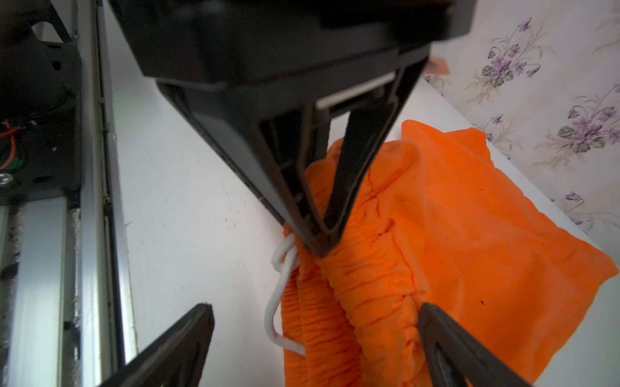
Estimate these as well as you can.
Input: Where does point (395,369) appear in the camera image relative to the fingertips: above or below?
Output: below
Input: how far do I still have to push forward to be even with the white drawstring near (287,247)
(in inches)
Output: 0.7 in
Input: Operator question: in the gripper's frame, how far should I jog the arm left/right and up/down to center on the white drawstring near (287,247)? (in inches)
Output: 0.4 in left, then 0.8 in up
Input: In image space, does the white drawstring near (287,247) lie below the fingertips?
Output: no
